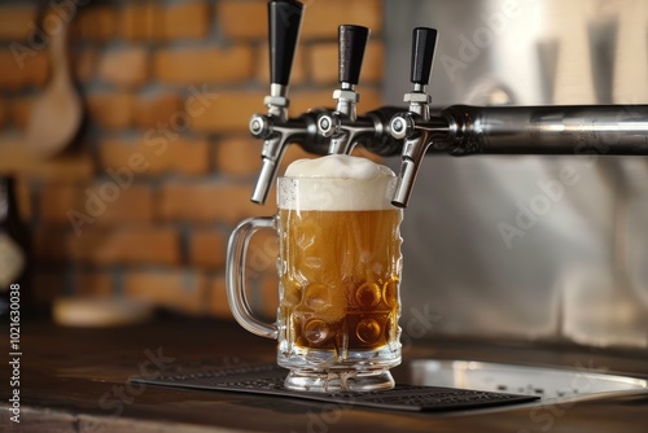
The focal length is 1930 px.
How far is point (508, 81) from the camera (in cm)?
170.7
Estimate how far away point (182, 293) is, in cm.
197.7
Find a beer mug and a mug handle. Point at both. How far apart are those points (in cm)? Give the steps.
Beer mug: at (331, 275), depth ~ 135.2 cm
Mug handle: at (239, 276), depth ~ 143.5 cm
Offset across the image ~ 6.8 cm
Depth offset = 143.5 - 135.2 = 8.3 cm
Straight-line distance = sqrt(offset across the image**2 + depth offset**2) = sqrt(6.8**2 + 8.3**2) = 10.7 cm
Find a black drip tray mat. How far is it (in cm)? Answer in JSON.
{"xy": [353, 398], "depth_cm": 133.5}
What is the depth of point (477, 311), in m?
1.730
